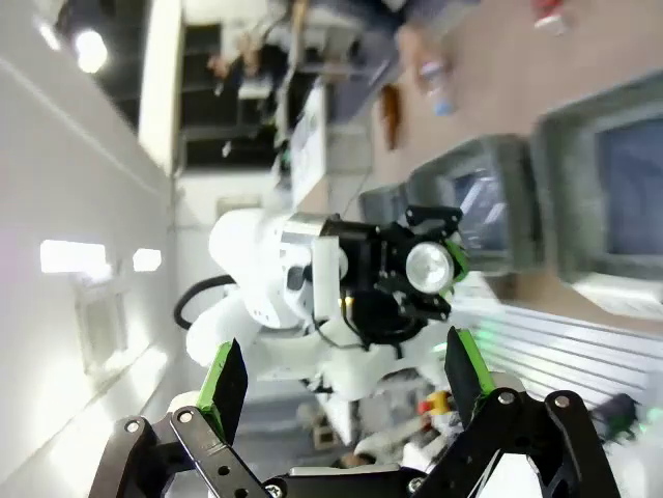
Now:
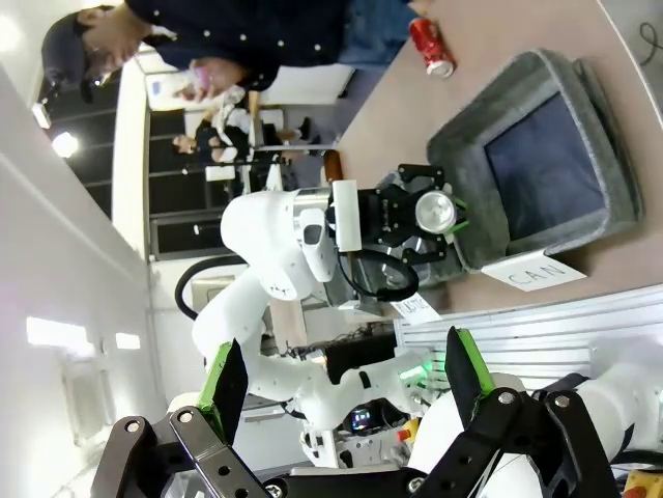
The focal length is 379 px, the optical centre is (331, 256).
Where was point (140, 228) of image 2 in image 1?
[167, 144]
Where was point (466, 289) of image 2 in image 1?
[539, 288]
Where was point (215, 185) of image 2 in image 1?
[248, 103]
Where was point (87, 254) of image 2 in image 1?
[109, 173]
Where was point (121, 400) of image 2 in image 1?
[135, 325]
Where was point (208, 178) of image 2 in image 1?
[240, 97]
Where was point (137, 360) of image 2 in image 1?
[154, 282]
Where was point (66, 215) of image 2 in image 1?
[89, 133]
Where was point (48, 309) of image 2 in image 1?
[64, 233]
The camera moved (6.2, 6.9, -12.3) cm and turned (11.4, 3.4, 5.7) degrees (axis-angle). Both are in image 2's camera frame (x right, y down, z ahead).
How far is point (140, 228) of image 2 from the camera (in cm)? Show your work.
Same point in image 1: (167, 144)
Lens distortion: too large to triangulate
Estimated depth ~ 573.3 cm
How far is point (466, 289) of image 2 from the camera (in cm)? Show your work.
Same point in image 1: (539, 288)
Lens distortion: too large to triangulate
Estimated depth ~ 68.4 cm
